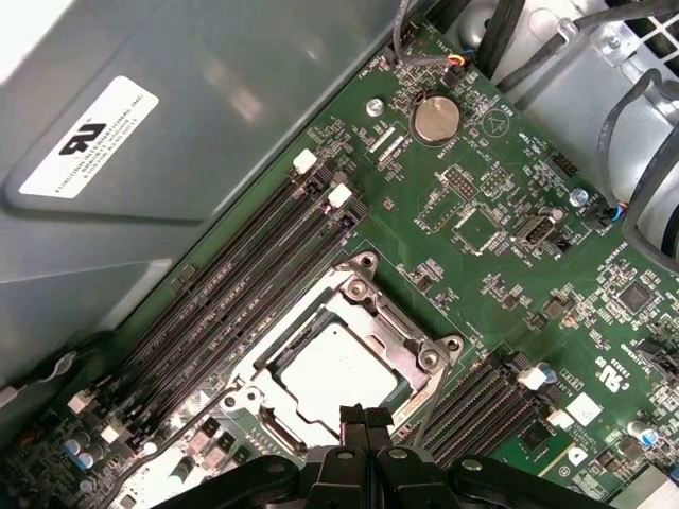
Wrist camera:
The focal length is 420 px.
Camera-to-pixel column 98, row 231 range? Use millimetres. Just the number.
Answer: 116
What's the as-the-crow-flies distance from the green motherboard at column 500, row 244 to the small flat square cpu at column 333, row 371? Use millimetres. Just the number.
Answer: 96
Judge whether the green motherboard at column 500, row 244 lies more than 320 millimeters away from the camera.
Answer: nope
Could you estimate how far the silvery metal cpu cover at column 395, row 319 is from the camera? Use millimetres. Just the number.
Answer: 190
What is the distance between pixel column 442, row 265 and the silvery metal cpu cover at column 395, row 319, measured point to point? Use millimetres. Just the number.
Answer: 34
